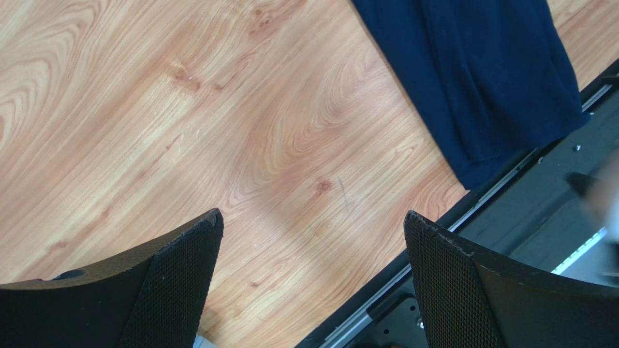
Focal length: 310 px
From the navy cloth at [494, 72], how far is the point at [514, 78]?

22 millimeters

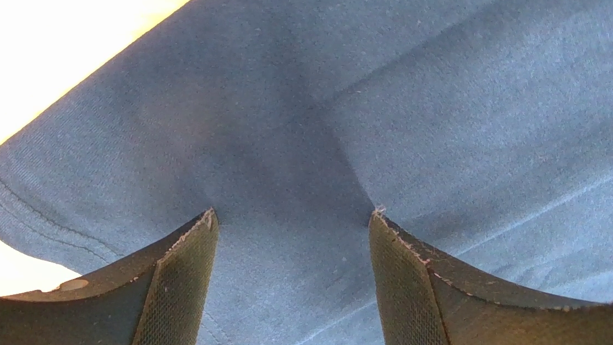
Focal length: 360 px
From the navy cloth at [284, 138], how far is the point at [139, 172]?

59 millimeters

